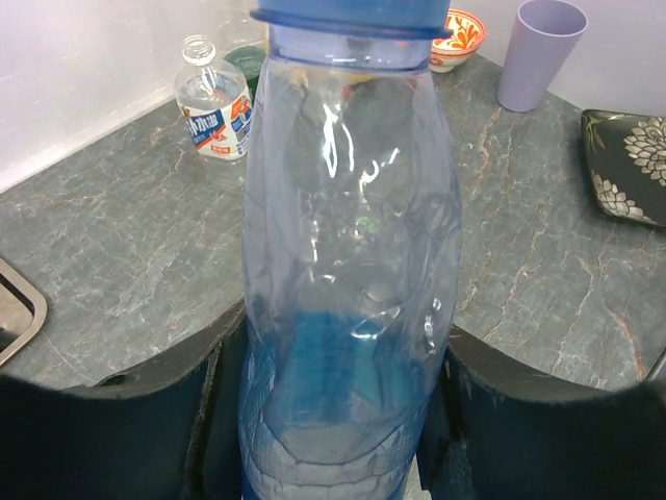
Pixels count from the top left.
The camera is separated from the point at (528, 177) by 54 centimeters.
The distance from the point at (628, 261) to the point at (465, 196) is 20 centimeters.
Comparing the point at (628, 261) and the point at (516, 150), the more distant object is the point at (516, 150).
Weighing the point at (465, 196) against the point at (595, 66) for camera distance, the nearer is the point at (465, 196).
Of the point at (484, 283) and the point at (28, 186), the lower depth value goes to the point at (484, 283).
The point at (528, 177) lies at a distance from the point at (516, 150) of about 5 centimeters.
